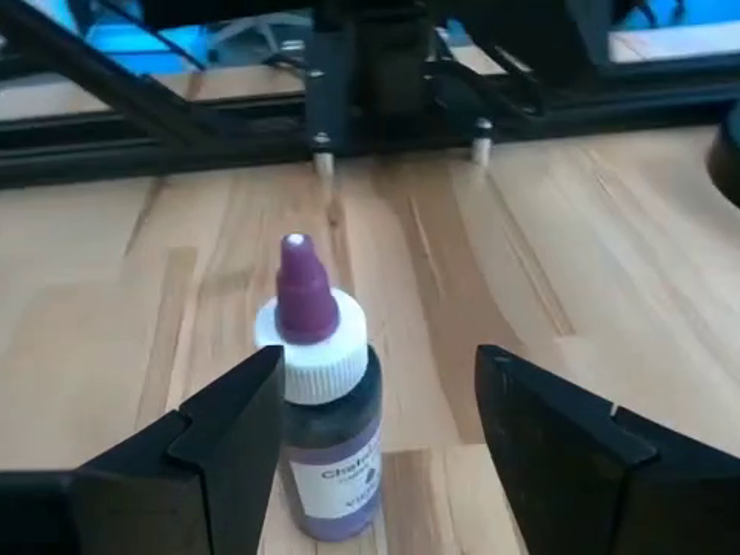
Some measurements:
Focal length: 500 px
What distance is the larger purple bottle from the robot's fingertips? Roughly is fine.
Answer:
The gap is 0.02 m.
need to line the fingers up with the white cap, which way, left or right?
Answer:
That's left.
